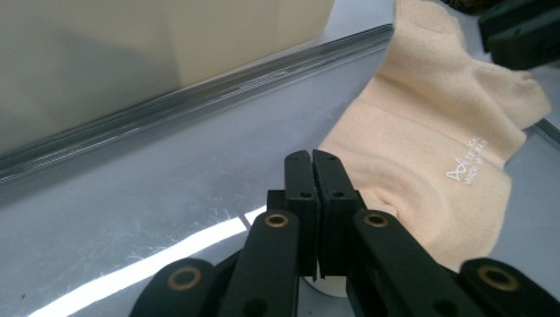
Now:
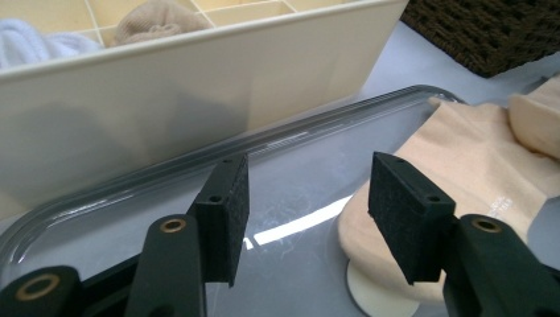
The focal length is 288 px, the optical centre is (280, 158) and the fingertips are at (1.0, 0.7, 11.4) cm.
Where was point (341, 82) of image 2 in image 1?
[292, 24]
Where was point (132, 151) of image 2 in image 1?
[23, 111]
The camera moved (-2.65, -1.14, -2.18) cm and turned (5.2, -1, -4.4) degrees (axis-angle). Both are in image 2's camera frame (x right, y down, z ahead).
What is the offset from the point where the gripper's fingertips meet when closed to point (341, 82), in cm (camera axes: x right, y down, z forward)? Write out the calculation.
Same point in image 1: (292, 24)
Lens distortion: small
With the camera's turn undone = (292, 24) rotated by (-5.2, 1, 4.4) degrees = (305, 56)
Parallax in x = 305 − 341 = -36 px
Pixels from centre = 305 − 280 = 25 px
Depth = (focal length × move right − pixels from centre × move ahead) ÷ parallax = (288 × (-2.65) − 25 × (-2.18)) ÷ (-36) = (-763.2 − (-54.5)) ÷ (-36) = -708.7 ÷ (-36) = 19.7 cm
Right of the camera = (x − centre x) × depth ÷ focal length = (341 − 280) × 19.7 ÷ 288 = 4.2 cm
Down from the camera = (y − centre y) × depth ÷ focal length = (82 − 158) × 19.7 ÷ 288 = -5.2 cm
From the fingertips = (right, down, depth) − fingertips = (4.2, -5.2, 19.7) − (1.0, 0.7, 11.4) = (3.2, -5.9, 8.3) cm
Between the fingers? no
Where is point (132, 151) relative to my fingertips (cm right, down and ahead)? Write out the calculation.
Same point in image 1: (23, 111)
Lens distortion: small
With the camera's turn undone = (23, 111) rotated by (-5.2, 1, 4.4) degrees = (38, 119)
Parallax in x = 38 − 132 = -94 px
Pixels from centre = 38 − 280 = -242 px
Depth = (focal length × move right − pixels from centre × move ahead) ÷ parallax = (288 × (-2.65) − (-242) × (-2.18)) ÷ (-94) = (-763.2 − 527.56) ÷ (-94) = -1290.76 ÷ (-94) = 13.7 cm
Right of the camera = (x − centre x) × depth ÷ focal length = (132 − 280) × 13.7 ÷ 288 = -7.0 cm
Down from the camera = (y − centre y) × depth ÷ focal length = (151 − 158) × 13.7 ÷ 288 = -0.3 cm
From the fingertips = (right, down, depth) − fingertips = (-7.0, -0.3, 13.7) − (1.0, 0.7, 11.4) = (-8.0, -1.0, 2.3) cm
Between the fingers? no
